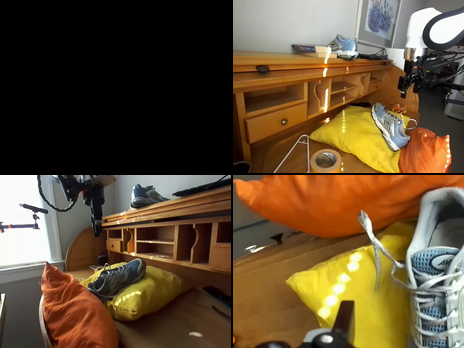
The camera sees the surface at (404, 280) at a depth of 13.7 inches.
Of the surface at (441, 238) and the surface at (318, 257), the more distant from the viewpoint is the surface at (318, 257).
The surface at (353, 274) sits 14.7 inches from the camera.
